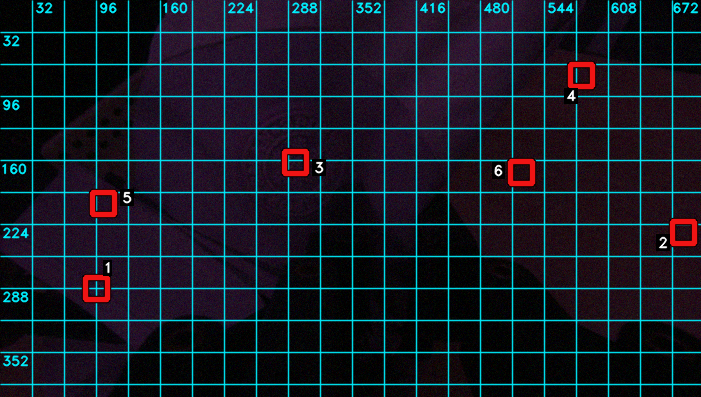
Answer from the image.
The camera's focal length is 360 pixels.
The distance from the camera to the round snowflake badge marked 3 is 8.6 centimeters.
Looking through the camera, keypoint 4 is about 34.7 centimeters away.
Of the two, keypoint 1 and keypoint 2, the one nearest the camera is keypoint 1.
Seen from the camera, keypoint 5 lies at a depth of 8.3 centimeters.
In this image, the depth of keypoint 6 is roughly 29.9 centimeters.
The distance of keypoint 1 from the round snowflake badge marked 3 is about 5.1 centimeters.
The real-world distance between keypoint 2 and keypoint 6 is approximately 11.2 centimeters.
